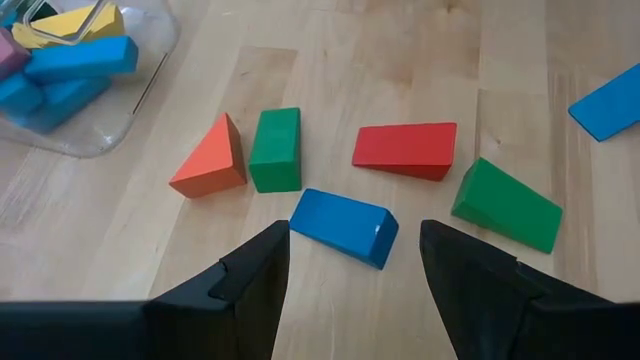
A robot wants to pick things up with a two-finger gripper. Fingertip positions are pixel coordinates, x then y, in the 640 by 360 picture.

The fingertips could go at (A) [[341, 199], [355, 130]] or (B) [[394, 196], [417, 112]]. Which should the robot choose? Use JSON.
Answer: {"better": "B", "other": "slips"}

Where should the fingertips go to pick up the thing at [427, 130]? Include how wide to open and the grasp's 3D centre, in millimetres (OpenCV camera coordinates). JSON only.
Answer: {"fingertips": [[393, 187], [404, 118]], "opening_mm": 52, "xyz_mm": [51, -21, 214]}

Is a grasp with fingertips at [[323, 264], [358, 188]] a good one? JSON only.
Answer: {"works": true}

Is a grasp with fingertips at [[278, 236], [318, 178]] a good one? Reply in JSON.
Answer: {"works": false, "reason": "slips"}

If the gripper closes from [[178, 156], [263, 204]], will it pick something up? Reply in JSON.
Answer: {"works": true}

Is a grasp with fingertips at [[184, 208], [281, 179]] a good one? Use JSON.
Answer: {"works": false, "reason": "slips"}

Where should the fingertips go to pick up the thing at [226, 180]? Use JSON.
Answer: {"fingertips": [[174, 217], [250, 113]]}

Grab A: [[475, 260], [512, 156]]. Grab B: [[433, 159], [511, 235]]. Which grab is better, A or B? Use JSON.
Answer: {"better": "A", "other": "slips"}

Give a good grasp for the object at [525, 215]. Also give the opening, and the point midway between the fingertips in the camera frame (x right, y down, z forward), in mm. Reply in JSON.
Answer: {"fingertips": [[494, 249], [520, 175]], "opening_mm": 52, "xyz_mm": [111, 17, 194]}

